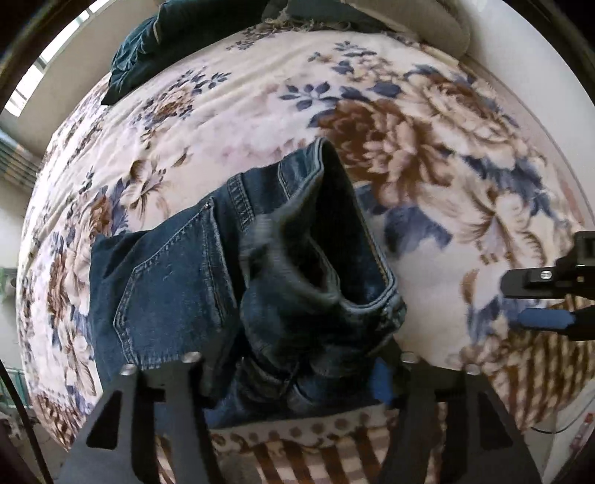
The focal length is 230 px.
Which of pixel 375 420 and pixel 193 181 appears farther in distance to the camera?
pixel 193 181

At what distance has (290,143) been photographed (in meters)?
0.218

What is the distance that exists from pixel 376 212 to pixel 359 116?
12.2 cm

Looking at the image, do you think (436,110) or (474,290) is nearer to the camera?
(474,290)

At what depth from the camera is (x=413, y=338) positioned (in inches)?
5.89

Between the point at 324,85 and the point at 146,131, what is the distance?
0.981ft

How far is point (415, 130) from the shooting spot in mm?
202

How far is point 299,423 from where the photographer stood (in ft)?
0.488

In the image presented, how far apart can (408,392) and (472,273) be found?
0.493 feet

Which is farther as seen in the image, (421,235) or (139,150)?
(139,150)

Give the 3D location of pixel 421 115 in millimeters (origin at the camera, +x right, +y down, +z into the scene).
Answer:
(145, -161, 207)

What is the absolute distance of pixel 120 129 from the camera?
12.54 inches

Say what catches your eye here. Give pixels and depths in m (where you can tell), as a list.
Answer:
- floral blanket (261,112): 0.242 m
- pale pillow (439,25)

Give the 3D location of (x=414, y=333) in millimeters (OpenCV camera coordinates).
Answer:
(88, 63, 151)

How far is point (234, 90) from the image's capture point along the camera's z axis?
0.885 feet

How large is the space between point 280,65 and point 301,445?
1.574 feet

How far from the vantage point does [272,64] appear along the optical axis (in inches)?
10.97

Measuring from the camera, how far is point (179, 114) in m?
0.279
